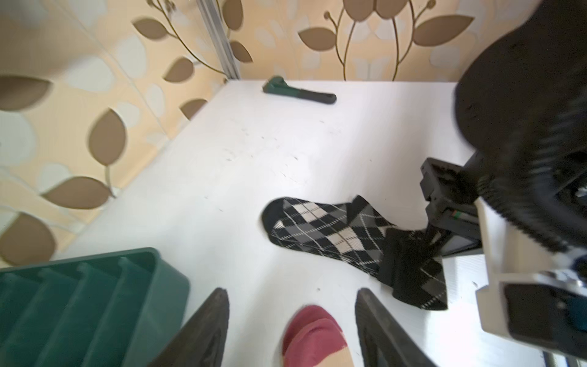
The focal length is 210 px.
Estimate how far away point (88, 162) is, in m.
0.430
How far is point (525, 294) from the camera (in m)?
0.124
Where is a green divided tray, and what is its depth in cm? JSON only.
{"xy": [90, 311], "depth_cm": 26.2}
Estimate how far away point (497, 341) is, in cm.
20.8
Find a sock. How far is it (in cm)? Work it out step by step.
Pixel: (315, 343)
Edge pixels: (284, 336), (343, 336)
Apparent size = 343 - 284 = 59 px
Physical size: about 6.7 cm
Depth = focal length * physical size / apparent size = 210 * 6.7 / 59 = 23.8 cm
